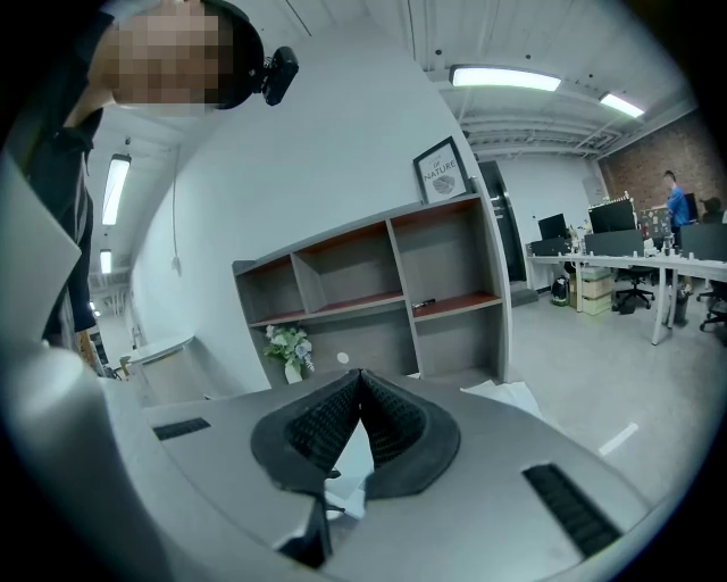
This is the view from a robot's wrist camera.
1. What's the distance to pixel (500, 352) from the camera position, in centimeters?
Its depth is about 41.4 cm.
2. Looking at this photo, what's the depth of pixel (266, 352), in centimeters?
59.2 cm, roughly.
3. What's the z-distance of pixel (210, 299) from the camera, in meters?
Depth: 0.853 m.
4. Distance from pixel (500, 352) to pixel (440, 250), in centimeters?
Close to 36.8 cm.
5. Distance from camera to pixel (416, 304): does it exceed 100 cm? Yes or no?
No.
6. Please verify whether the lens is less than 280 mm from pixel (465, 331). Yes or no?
No.
